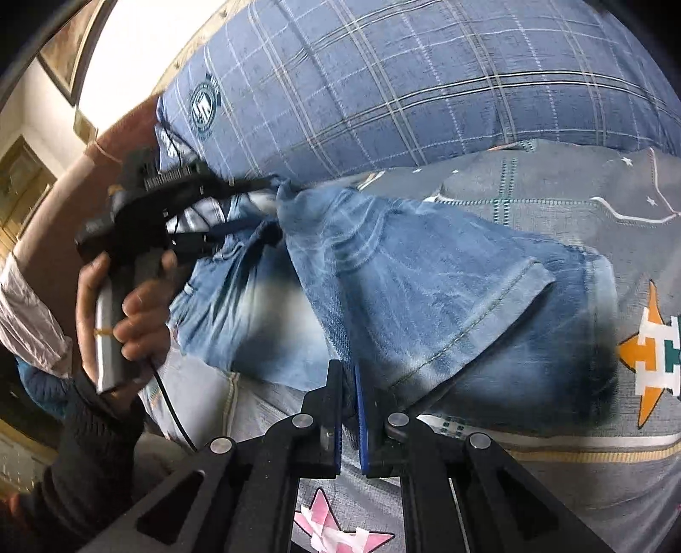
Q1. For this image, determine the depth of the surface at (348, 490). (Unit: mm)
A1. 149 millimeters.

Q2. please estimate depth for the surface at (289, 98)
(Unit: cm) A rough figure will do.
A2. 34 centimeters.

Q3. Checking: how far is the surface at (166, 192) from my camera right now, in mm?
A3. 142 millimeters.

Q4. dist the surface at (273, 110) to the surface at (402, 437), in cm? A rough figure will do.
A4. 50 centimeters.

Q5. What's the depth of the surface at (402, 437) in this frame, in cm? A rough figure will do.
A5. 8 centimeters.

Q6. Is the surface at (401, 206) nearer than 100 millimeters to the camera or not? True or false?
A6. False.

